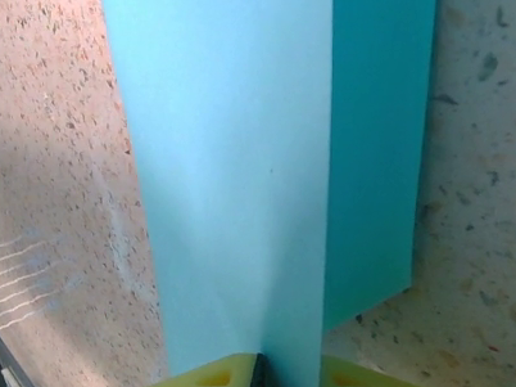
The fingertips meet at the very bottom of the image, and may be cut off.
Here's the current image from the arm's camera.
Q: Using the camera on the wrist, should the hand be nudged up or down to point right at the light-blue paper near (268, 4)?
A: up
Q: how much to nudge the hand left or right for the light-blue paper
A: left: 0.2 cm
